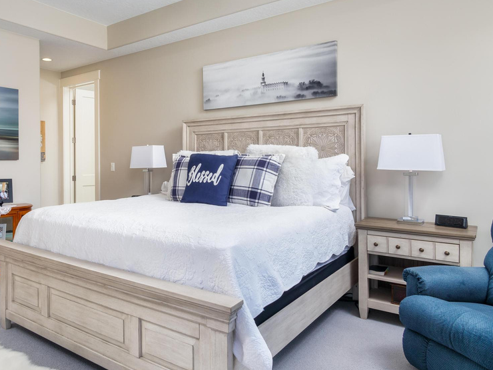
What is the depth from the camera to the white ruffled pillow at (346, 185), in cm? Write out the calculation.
Opposite edges: (349, 166), (350, 210)
Physical size across the line of sight ≈ 35.1 cm
Size in the image = √((350 - 349)² + (210 - 166)²) = 44 px
Focal length ≈ 370 px
Depth = focal length · physical size / size in the image = 370 · 35.1 / 44 = 295.2 cm
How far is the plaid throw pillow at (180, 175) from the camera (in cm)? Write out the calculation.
Opposite edges: (182, 154), (175, 201)
Physical size across the line of sight ≈ 39.9 cm
Size in the image = √((182 - 175)² + (201 - 154)²) = 48 px
Depth = focal length · physical size / size in the image = 370 · 39.9 / 48 = 307.6 cm
